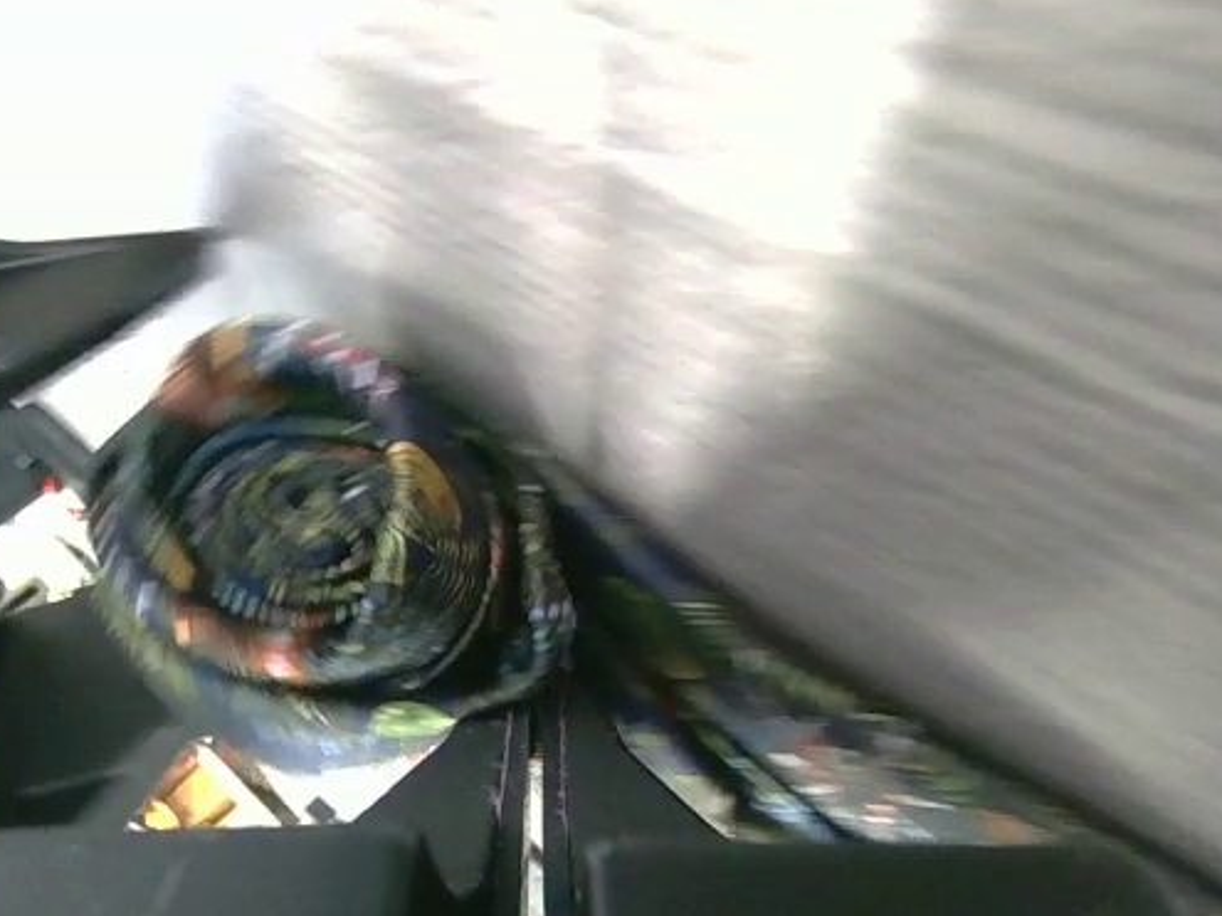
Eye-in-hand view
[INFO] the tight roll at pixel 329,578 - width (centimetres): 6
